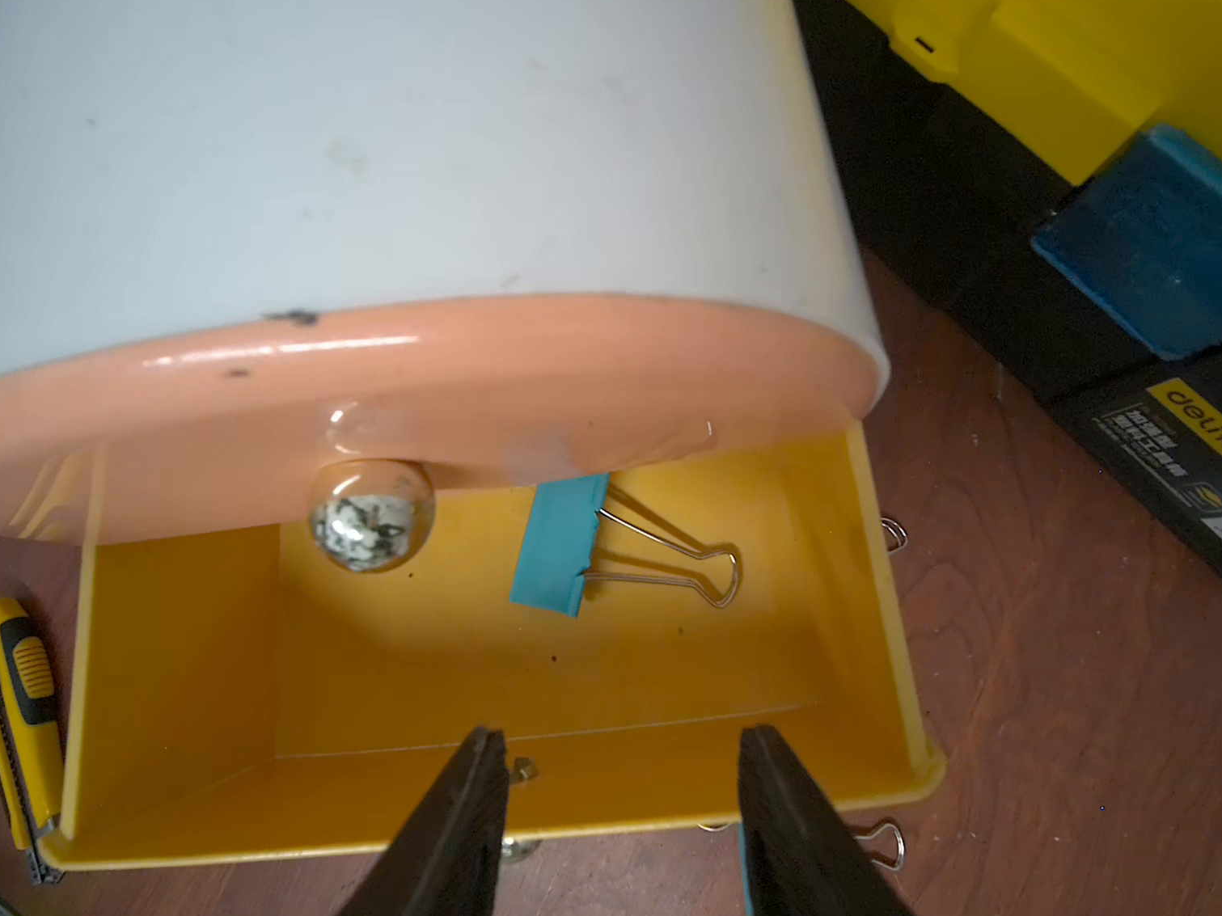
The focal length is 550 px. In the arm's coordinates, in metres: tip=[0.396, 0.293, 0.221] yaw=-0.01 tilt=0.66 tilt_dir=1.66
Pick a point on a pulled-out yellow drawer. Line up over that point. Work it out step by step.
Pulled-out yellow drawer: at (169, 664)
Going straight down, the gripper lands at: (653, 662)
Gap right in the image ≈ -0.150 m
Gap up in the image ≈ 0.002 m
Image right, in the arm's axes = (cos(yaw), sin(yaw)) = (cos(-0.01), sin(-0.01)) = (1.000, -0.010)
Image up, in the arm's axes = (-sin(yaw), cos(yaw)) = (0.010, 1.000)
Move = gap right · image right + gap up · image up = -0.150 · (1.000, -0.010) + 0.002 · (0.010, 1.000) = (-0.150, 0.004) m
New position = tip + move = (0.396, 0.293) + (-0.150, 0.004) = (0.246, 0.297) m
Length of the move = √((-0.150)² + 0.004²) = 0.150 m
Lined up to begin with (within 0.02 m)? 0.150 ≥ 0.02, so no
